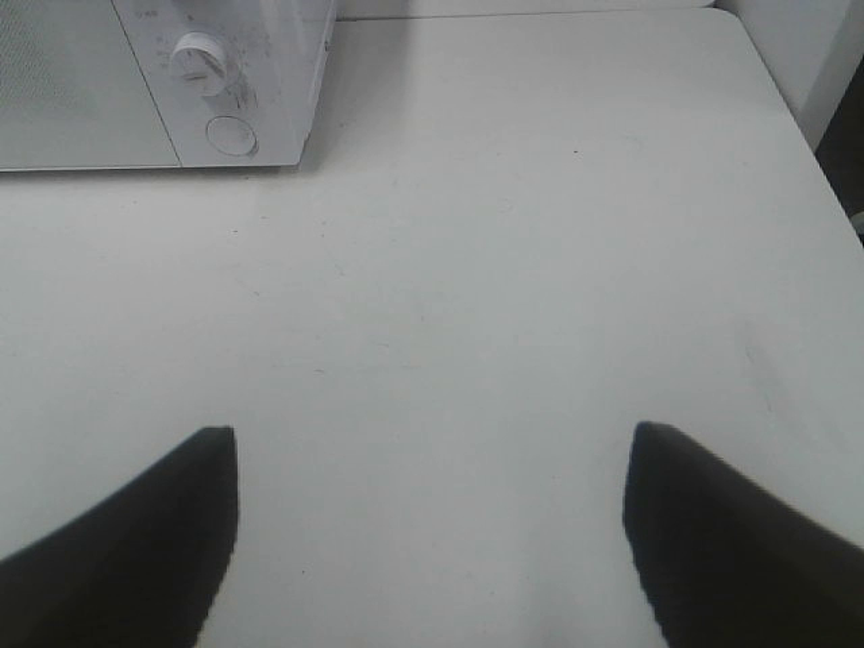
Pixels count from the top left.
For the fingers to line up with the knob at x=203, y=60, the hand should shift 0.139 m to the left.
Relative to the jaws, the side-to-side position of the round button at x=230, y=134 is 0.140 m to the left.
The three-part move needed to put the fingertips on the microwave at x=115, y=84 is 0.211 m to the left, 0.042 m up and 0.395 m forward.
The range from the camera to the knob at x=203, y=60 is 0.434 m.
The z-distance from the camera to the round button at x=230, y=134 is 0.500 m.
